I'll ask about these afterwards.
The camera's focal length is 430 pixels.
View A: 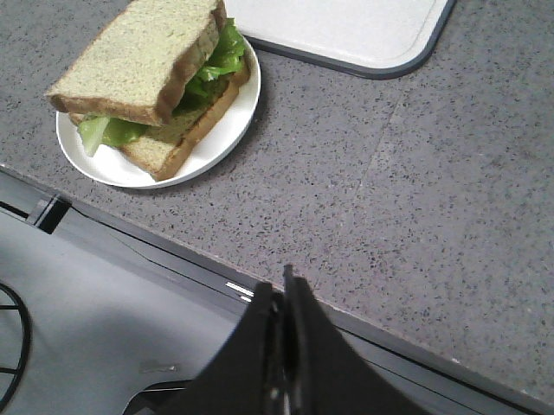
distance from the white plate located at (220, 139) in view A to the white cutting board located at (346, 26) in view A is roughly 159 millimeters
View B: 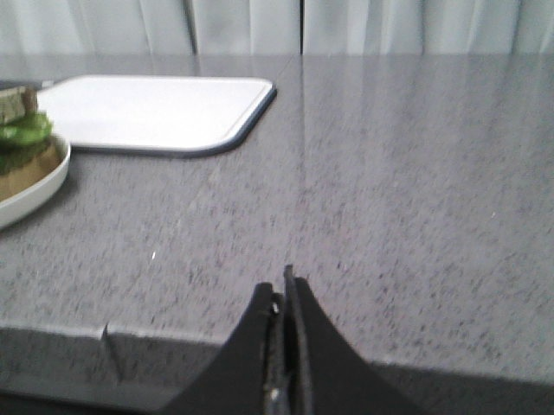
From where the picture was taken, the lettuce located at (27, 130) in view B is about 339 millimeters away.
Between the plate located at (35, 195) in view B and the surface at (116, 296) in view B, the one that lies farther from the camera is the plate located at (35, 195) in view B.
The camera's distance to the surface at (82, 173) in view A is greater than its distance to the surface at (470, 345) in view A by 107 millimeters.
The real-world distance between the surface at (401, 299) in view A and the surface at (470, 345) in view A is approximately 48 millimeters.
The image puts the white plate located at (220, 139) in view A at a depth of 355 millimeters.
